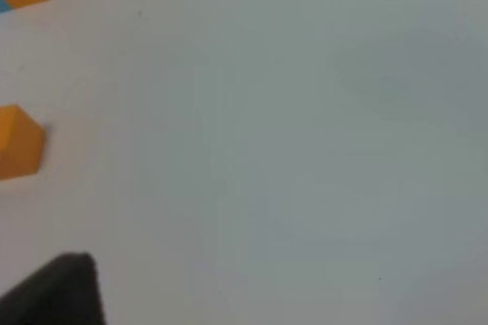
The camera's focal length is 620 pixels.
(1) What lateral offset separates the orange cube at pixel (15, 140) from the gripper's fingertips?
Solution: left 7.3 inches
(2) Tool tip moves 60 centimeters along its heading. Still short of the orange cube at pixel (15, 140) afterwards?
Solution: no
